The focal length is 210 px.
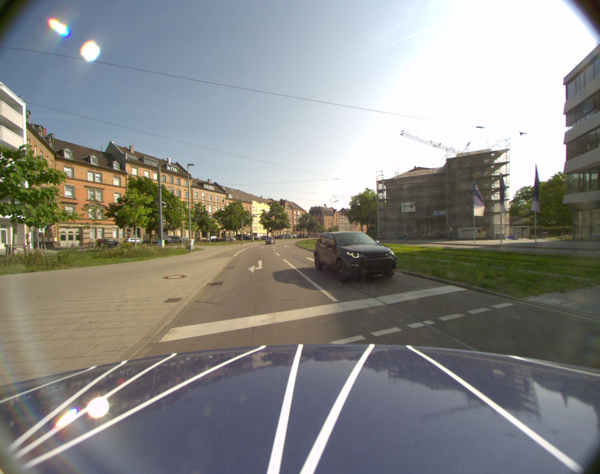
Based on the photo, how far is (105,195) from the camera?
1689 inches

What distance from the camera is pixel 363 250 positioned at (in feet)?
23.2

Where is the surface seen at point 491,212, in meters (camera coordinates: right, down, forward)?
(32.60, -4.68, 36.17)

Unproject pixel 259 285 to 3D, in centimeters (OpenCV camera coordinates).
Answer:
(-149, 162, 744)

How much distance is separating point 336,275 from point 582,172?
118 feet

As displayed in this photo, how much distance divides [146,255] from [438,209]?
152 feet

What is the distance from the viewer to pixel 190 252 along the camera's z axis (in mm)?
20295

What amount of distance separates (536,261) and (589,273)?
8.11ft

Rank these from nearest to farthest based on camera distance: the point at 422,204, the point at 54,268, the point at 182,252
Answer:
the point at 54,268 < the point at 182,252 < the point at 422,204

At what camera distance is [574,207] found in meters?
27.9

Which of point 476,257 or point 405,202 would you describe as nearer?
point 476,257

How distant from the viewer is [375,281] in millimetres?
7283

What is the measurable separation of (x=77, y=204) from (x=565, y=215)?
97.2 m

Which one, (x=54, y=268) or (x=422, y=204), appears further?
(x=422, y=204)

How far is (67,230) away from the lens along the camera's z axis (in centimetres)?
3817

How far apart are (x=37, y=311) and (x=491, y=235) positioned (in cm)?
4839

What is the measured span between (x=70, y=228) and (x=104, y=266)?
41899 mm

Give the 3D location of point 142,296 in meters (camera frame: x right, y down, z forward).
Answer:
(-4.51, 1.62, 5.98)

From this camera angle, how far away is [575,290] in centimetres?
542

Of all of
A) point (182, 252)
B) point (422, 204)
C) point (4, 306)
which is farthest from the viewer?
point (422, 204)

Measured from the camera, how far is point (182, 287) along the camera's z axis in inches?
280

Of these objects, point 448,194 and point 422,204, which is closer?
point 448,194

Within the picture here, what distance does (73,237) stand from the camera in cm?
3885
